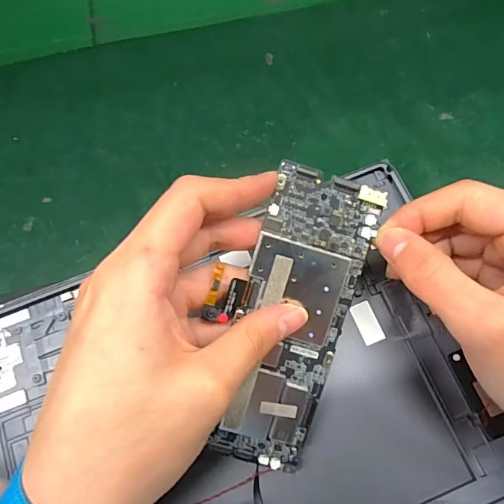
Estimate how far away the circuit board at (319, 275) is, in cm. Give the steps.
Edges: (321, 173), (227, 452)
True span ≈ 12.2 cm
Apparent span = √((321 − 227)² + (452 − 173)²) = 294 px
Focal length ≈ 430 px
Distance = focal length × true span ÷ apparent span = 430 × 12.2 ÷ 294 = 17.8 cm
